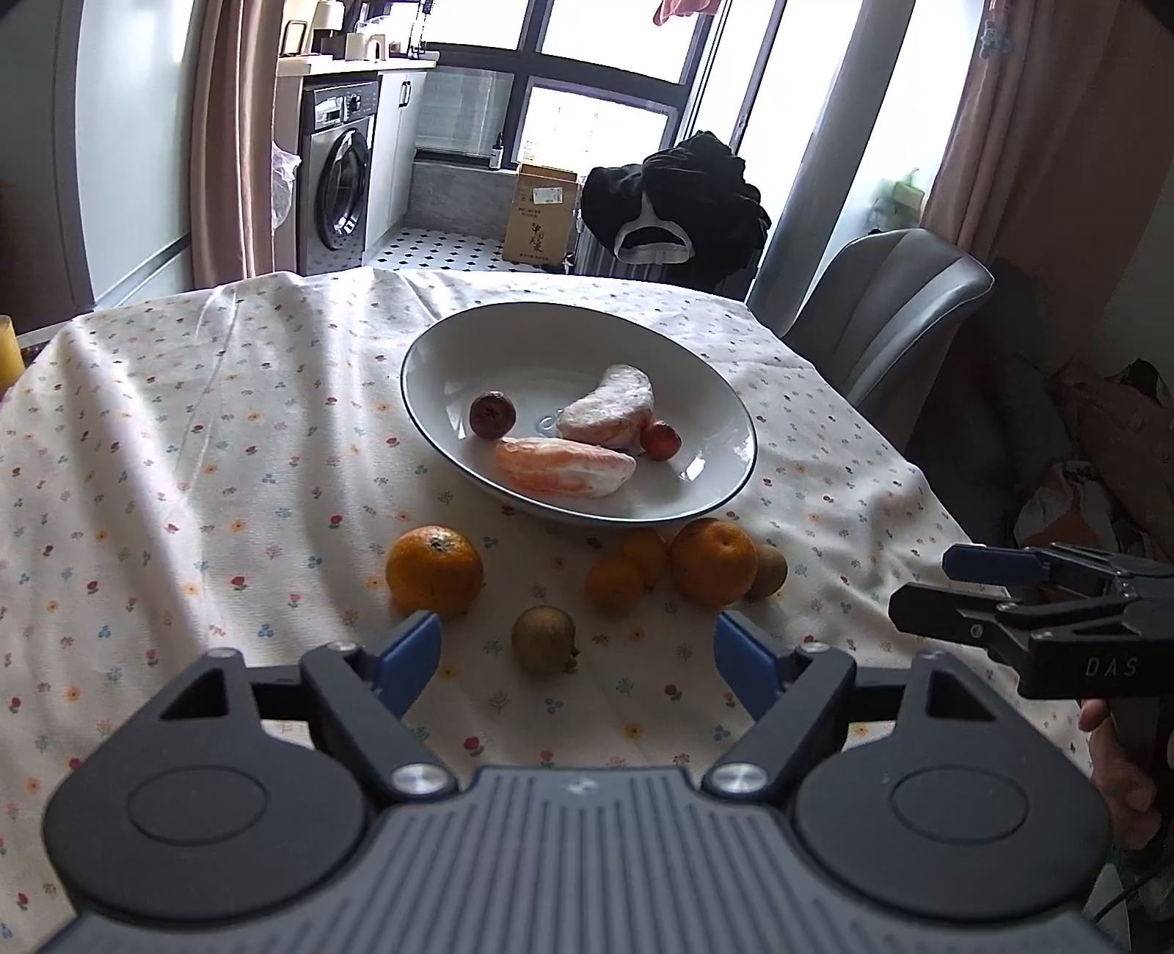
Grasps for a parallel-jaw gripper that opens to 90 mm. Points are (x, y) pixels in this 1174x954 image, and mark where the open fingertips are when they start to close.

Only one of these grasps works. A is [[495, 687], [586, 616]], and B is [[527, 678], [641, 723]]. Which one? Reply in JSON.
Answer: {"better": "A", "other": "slips"}

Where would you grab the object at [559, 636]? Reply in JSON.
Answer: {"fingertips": [[487, 628], [599, 668]]}

